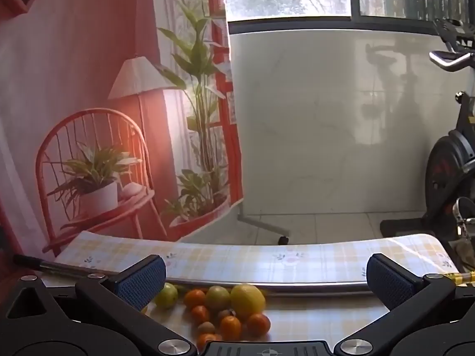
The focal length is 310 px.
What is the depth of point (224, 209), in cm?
140.0
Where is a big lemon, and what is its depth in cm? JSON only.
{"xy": [246, 299], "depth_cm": 47.5}
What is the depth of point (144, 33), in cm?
88.9
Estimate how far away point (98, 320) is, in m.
0.070
